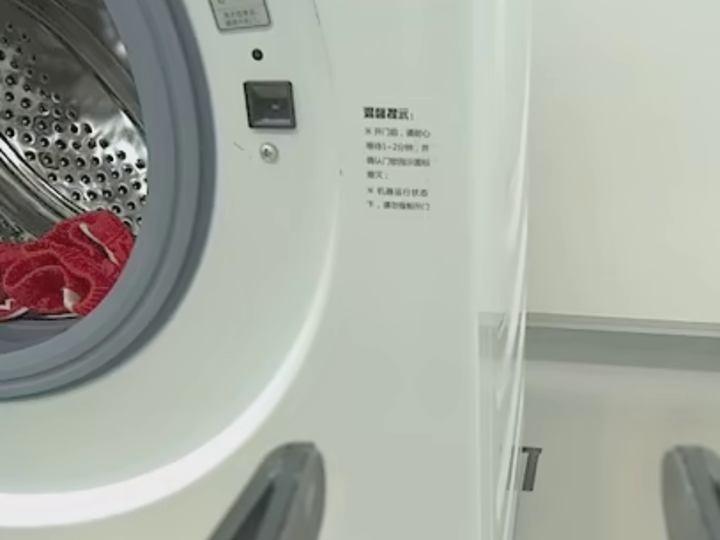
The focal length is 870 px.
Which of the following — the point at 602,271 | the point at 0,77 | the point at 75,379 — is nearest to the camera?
the point at 75,379

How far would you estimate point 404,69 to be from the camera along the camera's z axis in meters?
0.336

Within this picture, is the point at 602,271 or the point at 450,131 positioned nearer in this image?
the point at 450,131

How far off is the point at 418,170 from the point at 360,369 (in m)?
0.096

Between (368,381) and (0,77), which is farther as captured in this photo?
(0,77)

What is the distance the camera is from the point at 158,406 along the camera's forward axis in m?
0.442

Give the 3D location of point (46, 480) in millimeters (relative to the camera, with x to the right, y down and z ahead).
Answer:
(-167, 113, 474)

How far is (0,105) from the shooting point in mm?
742

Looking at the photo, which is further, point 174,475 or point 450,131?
point 174,475

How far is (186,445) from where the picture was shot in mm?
446

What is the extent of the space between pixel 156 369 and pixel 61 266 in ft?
0.314

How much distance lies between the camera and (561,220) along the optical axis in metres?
0.927

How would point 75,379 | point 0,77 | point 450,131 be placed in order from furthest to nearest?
point 0,77 > point 75,379 > point 450,131

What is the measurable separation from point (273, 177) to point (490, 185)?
0.307 ft

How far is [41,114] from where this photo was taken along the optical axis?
2.425 feet

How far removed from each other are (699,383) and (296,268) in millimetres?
696

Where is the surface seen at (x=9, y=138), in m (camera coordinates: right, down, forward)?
(-0.279, -0.102, 0.752)

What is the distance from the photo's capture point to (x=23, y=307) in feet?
1.652

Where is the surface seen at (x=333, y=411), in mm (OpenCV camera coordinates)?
(-13, 66, 406)

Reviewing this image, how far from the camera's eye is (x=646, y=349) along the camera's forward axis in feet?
3.362

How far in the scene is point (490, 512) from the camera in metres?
0.475

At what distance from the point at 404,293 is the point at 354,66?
9.4 centimetres

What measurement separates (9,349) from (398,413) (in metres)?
0.197
